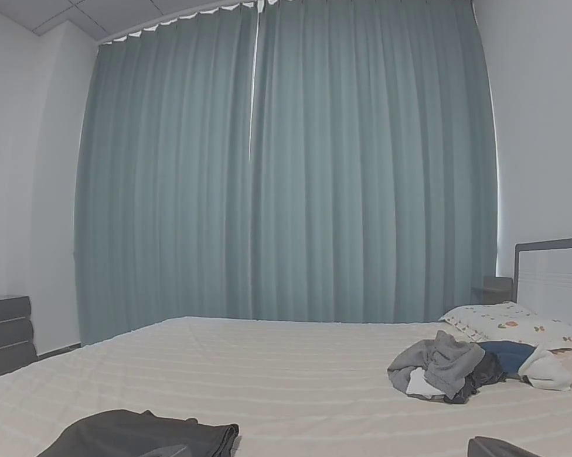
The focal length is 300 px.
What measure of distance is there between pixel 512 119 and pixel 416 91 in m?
0.670

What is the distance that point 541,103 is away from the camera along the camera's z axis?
125.1 centimetres

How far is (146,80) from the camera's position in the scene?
245.6 cm

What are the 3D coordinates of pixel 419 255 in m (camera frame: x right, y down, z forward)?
(0.855, 0.152, 1.842)

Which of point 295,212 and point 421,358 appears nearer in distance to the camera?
point 421,358

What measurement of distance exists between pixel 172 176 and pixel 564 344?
2518mm

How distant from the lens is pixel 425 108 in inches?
76.49

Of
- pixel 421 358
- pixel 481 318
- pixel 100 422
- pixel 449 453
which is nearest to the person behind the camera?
pixel 449 453

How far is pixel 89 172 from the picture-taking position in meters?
2.476

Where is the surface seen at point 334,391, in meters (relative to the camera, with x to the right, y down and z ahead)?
(0.116, 0.401, 0.673)

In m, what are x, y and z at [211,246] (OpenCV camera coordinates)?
(-0.522, 0.118, 2.140)

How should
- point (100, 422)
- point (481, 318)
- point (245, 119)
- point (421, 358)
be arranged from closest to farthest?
point (100, 422)
point (421, 358)
point (481, 318)
point (245, 119)

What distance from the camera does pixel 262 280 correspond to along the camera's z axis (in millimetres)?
2039

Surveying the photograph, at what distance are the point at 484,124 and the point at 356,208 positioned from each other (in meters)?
1.102

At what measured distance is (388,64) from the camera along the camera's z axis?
2.036m

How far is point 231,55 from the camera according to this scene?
7.544 ft

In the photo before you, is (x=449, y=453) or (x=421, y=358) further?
(x=421, y=358)

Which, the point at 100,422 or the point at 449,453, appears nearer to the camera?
the point at 449,453

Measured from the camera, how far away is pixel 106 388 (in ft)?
2.217

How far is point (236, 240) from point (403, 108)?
145.3 centimetres

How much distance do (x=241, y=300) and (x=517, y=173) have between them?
194.7cm

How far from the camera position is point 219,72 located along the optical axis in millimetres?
2302

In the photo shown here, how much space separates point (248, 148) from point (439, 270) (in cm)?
153.8
